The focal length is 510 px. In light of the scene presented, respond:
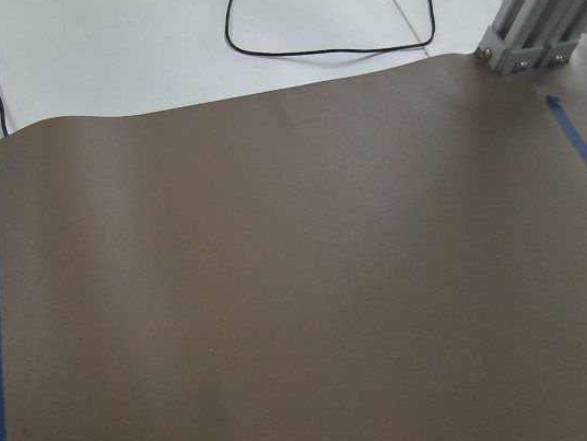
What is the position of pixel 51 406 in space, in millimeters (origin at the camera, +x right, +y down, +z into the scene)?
(-123, 94, 253)

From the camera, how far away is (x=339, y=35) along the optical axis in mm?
572

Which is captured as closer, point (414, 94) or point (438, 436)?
point (438, 436)

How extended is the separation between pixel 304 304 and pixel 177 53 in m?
0.358

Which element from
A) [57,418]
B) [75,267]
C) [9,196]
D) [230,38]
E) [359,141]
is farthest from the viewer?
[230,38]

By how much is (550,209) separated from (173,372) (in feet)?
0.851

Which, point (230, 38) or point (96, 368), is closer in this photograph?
point (96, 368)

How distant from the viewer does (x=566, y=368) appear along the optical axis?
28.3cm

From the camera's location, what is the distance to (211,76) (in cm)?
52.6

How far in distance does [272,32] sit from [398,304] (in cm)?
38.3

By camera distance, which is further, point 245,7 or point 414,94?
point 245,7

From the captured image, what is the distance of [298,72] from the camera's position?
539 millimetres

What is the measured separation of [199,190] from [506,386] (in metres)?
0.214

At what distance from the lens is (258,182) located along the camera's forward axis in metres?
0.333

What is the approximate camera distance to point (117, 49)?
1.759 feet

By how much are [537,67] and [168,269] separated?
319 mm

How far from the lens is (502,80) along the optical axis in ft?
1.297

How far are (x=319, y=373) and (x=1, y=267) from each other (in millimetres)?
191

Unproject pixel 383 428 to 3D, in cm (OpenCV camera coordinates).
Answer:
(4.6, 10.7, 25.9)

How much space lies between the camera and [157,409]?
0.841ft

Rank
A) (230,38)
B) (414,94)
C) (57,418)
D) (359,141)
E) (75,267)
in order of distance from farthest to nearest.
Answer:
(230,38), (414,94), (359,141), (75,267), (57,418)

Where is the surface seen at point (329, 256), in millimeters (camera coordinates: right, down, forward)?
(22, 22, 309)

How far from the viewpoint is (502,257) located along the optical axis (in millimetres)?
316
